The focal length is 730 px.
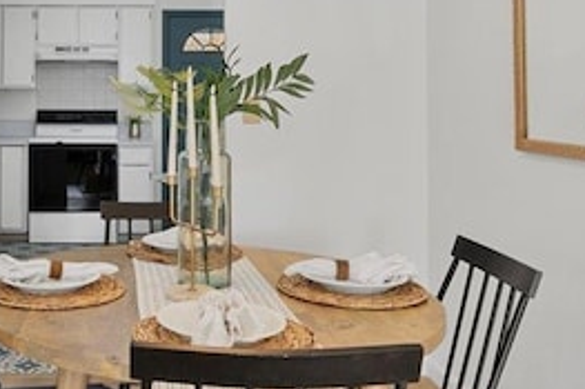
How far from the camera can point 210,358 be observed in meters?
1.11

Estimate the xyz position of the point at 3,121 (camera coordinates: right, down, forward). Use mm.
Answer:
(-2547, -630, 6048)

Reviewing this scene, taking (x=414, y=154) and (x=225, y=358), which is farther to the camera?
(x=414, y=154)

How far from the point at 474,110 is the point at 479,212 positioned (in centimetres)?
39

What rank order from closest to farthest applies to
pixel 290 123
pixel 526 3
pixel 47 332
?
1. pixel 47 332
2. pixel 526 3
3. pixel 290 123

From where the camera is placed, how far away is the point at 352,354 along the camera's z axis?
1.13m

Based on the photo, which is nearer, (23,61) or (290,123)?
(290,123)

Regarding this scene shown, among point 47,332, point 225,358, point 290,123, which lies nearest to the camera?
point 225,358

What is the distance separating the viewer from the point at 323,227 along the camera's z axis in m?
3.39

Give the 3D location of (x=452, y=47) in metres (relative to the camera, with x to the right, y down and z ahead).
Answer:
(0.64, -0.61, 3.15)

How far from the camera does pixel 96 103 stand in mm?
6189

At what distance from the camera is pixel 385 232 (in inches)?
135

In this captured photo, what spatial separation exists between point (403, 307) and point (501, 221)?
116cm

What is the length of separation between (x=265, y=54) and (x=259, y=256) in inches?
47.9

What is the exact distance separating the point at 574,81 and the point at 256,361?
165 cm

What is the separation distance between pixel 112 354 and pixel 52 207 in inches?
186

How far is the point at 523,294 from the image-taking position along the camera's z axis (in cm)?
175

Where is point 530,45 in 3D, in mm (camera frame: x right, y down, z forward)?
(765, -506, 2591)

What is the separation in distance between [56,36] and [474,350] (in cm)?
432

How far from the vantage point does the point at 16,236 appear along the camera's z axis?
5.86 m

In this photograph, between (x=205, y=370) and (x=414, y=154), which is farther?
(x=414, y=154)

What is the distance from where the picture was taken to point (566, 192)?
2.45 metres

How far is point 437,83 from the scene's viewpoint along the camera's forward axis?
3293mm
